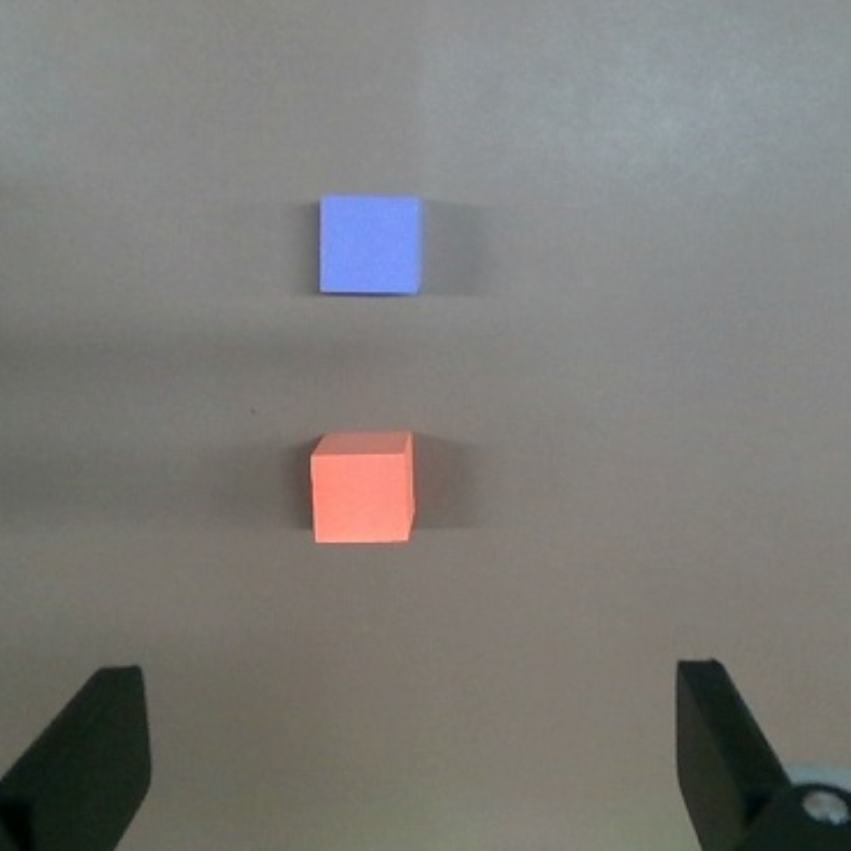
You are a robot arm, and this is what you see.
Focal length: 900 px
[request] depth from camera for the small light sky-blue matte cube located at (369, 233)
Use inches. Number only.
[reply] 21.9
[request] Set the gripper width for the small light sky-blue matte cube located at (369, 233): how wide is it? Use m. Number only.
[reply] 0.062
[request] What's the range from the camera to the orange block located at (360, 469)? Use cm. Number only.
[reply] 58.5
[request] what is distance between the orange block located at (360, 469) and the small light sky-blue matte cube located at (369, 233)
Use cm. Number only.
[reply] 15.3
